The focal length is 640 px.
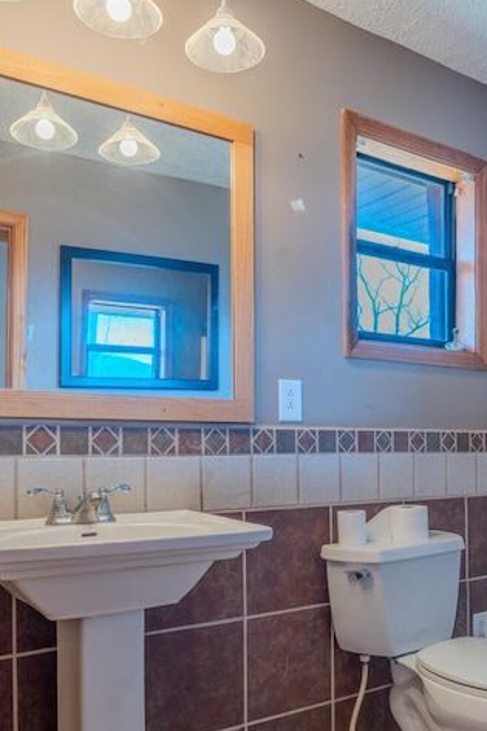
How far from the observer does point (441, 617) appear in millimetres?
1662

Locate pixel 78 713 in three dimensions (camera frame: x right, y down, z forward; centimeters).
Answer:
(-32, 66, 114)

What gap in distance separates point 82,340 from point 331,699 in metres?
1.19

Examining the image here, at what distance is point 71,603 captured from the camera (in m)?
1.08

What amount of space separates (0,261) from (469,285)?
1.51m

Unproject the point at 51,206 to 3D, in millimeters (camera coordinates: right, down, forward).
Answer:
(-429, -342, 1614)

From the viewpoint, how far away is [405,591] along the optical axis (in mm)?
1606

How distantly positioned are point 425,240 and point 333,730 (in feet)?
5.40

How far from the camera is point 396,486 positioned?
6.26 feet

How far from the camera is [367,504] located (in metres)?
1.85

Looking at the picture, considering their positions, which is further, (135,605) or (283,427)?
(283,427)

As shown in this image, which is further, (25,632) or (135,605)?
(25,632)

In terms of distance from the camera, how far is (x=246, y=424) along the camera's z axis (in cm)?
171

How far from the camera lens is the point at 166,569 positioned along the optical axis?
1.14 metres

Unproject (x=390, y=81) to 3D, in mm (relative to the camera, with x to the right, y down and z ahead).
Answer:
(472, -859, 2162)

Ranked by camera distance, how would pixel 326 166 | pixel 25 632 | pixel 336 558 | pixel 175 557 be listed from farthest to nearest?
pixel 326 166 > pixel 336 558 > pixel 25 632 > pixel 175 557

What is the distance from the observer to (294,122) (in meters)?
1.95

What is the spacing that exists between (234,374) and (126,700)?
0.84 metres

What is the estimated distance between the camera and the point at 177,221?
5.70 ft

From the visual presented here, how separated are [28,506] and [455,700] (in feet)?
3.50

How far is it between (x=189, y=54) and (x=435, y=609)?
4.92ft

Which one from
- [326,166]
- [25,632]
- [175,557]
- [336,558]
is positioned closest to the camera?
[175,557]

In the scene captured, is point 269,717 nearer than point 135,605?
No
